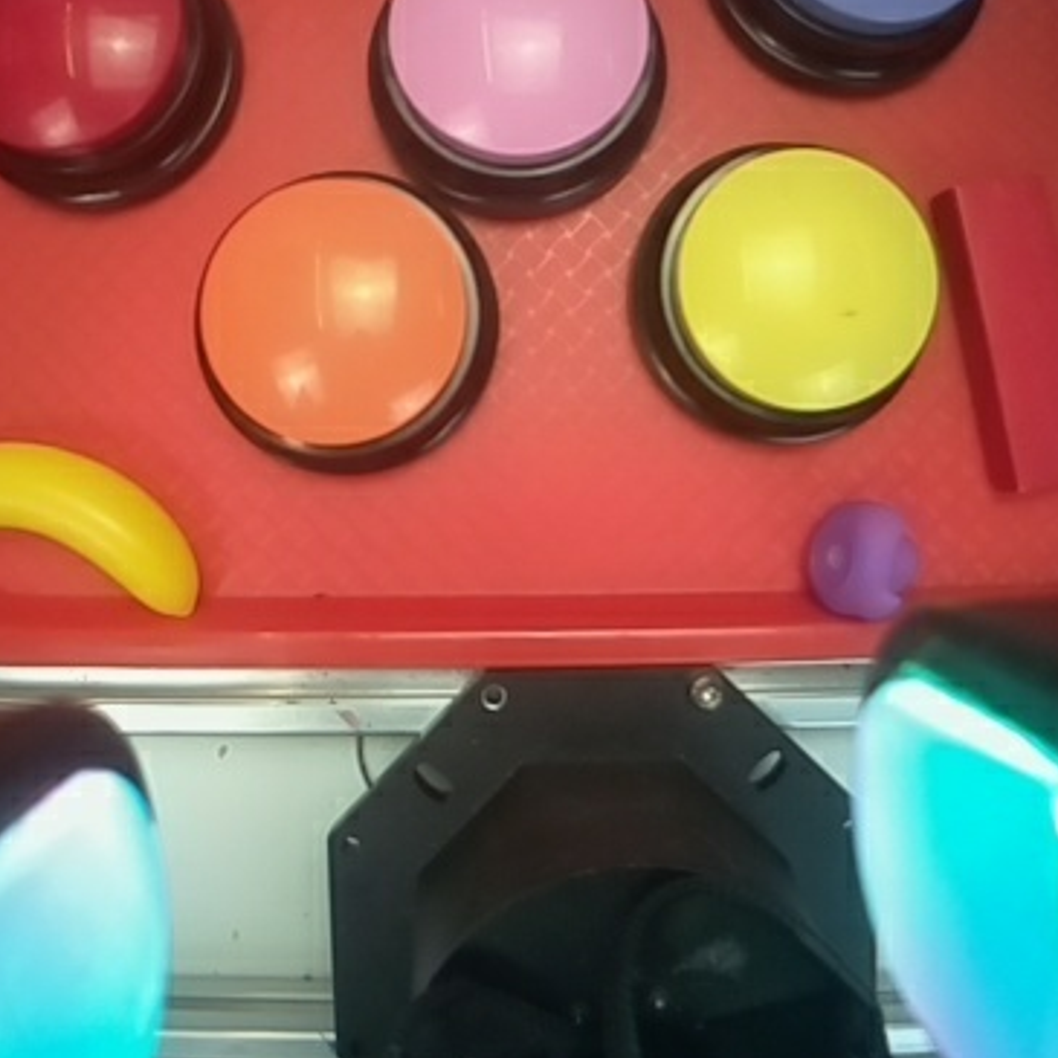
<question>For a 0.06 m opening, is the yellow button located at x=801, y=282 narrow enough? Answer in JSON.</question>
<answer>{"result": false}</answer>
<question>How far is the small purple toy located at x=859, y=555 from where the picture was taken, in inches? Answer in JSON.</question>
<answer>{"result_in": 10.1}</answer>
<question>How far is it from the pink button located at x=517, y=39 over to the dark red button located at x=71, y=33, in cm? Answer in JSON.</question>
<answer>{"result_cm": 12.2}</answer>
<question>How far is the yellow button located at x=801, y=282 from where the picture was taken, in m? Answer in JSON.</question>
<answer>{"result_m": 0.250}</answer>
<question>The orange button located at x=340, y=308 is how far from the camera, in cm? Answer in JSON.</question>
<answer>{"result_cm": 24.8}</answer>
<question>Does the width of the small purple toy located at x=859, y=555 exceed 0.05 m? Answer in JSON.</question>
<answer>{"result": false}</answer>
